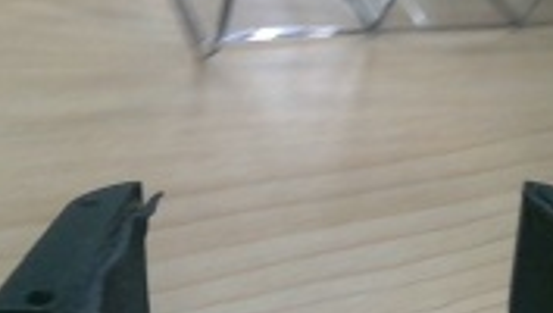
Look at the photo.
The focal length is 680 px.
[request] Need depth of pixel column 242, row 126 from the camera. Roughly is fine. Tell me briefly.
[reply] It's 23 centimeters away.
[request] Check whether the distance from the camera to pixel column 473, row 70 is below 20 centimeters.
[reply] no
[request] the depth at pixel column 195, row 82? Roughly is fine. Tell me briefly.
[reply] Maybe 24 centimeters.
